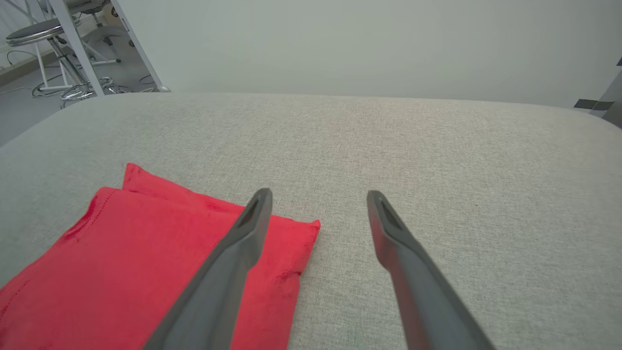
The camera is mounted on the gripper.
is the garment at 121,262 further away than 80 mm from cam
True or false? True
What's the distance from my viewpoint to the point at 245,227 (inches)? It's roughly 3.3 in from the lens.
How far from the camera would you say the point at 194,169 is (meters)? The camera is 0.290 m from the point at 194,169.
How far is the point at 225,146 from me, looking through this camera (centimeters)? It's about 31.9 cm away.
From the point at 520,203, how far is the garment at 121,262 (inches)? It comes to 14.3 in.
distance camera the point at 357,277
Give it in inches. Maybe 7.4 in.
